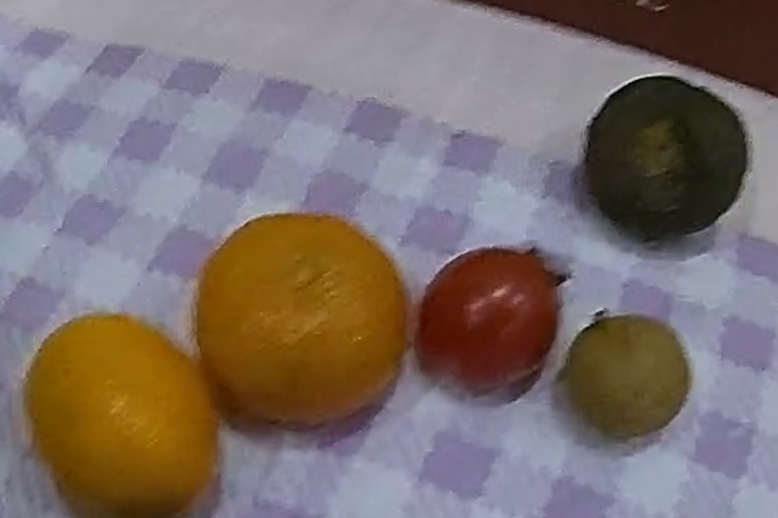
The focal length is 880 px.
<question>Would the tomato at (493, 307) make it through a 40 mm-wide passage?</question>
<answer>Yes.</answer>
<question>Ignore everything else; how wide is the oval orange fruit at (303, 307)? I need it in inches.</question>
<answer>1.6</answer>
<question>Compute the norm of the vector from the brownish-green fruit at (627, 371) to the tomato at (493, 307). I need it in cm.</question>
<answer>2.9</answer>
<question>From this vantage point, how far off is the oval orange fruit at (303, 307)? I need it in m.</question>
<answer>0.159</answer>
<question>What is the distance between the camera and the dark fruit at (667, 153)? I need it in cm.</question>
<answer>17.7</answer>
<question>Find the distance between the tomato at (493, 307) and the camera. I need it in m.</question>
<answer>0.165</answer>
